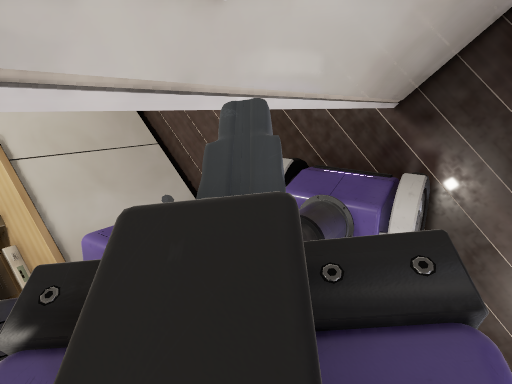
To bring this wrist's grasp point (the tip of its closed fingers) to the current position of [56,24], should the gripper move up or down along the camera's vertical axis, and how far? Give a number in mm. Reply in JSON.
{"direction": "up", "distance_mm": 78}

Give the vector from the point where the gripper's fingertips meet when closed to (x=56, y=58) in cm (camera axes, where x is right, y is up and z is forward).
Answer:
(-13.7, 6.4, 8.4)

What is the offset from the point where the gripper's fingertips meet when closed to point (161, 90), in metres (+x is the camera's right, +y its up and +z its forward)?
(-0.093, 0.074, 0.192)

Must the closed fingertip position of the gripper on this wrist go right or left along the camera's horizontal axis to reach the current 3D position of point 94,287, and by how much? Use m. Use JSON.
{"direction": "left", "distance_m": 0.019}

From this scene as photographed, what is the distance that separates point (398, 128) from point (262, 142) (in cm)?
130.4

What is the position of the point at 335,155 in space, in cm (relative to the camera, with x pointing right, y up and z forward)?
(33.7, 15.5, 144.5)

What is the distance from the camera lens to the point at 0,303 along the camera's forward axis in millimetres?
490

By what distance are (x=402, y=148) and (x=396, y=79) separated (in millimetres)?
432

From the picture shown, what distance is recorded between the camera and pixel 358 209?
1.05 m

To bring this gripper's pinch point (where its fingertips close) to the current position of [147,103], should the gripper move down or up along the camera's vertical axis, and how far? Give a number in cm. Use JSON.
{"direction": "up", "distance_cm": 5.9}

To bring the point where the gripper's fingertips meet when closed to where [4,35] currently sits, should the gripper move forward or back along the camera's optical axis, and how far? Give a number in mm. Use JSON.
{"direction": "forward", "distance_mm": 49}

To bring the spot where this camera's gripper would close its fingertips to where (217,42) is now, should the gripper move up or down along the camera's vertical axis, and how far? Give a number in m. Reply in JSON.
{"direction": "up", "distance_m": 0.116}

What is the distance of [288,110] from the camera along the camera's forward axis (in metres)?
1.52

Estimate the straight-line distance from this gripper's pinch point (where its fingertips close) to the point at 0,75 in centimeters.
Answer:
19.0

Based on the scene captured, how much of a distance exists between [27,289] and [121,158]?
5.750 feet

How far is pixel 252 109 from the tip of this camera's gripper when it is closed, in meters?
0.02

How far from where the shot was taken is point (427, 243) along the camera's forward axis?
71 mm

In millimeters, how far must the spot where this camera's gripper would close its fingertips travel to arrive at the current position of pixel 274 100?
396

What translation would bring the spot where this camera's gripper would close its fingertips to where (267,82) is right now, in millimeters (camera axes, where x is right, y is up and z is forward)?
(19, 121, 314)

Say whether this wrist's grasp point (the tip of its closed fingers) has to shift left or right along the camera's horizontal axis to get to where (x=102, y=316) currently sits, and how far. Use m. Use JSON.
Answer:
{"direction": "left", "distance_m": 0.017}
